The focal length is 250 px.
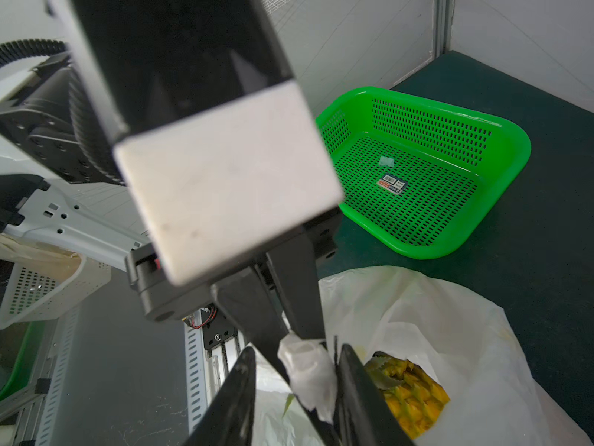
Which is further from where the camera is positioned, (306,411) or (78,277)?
(78,277)

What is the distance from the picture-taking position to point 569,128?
456 mm

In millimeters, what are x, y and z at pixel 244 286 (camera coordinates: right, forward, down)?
(-22, 104, 24)

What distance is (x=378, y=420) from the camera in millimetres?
63

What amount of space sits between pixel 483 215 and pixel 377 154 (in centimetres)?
28.1

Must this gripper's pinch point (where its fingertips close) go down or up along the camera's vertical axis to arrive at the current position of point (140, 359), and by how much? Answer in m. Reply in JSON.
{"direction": "down", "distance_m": 0.223}

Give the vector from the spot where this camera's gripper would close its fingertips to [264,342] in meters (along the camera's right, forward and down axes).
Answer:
(-0.013, 0.009, -0.003)

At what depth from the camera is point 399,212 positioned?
1.610 feet

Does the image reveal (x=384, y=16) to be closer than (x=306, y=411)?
No

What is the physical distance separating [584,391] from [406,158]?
0.415 m

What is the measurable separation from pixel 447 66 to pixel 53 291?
116.4cm

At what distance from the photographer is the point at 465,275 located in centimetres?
39.9

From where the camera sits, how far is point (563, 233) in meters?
0.381

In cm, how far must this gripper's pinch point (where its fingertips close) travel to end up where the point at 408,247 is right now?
30.6

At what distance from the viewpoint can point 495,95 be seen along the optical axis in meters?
0.551

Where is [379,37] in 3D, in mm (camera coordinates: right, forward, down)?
(206, 622, -435)

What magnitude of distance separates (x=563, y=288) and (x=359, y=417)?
44.9 cm

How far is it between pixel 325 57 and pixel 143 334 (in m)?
0.749

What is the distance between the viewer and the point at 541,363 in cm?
32.0

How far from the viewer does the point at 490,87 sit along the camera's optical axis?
566 mm

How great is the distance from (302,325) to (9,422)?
90.8cm

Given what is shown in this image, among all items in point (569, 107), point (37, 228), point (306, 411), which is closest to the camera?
point (306, 411)

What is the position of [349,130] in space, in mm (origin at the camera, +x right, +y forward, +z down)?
(134, 629, -218)

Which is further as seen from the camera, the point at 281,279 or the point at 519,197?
the point at 519,197

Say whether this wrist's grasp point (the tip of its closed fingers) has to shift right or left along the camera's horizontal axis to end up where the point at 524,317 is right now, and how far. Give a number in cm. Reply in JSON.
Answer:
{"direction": "right", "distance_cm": 31.1}

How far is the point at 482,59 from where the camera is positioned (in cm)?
59.8

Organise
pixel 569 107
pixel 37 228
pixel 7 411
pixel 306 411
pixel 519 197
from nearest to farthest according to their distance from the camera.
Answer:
pixel 306 411
pixel 37 228
pixel 519 197
pixel 569 107
pixel 7 411
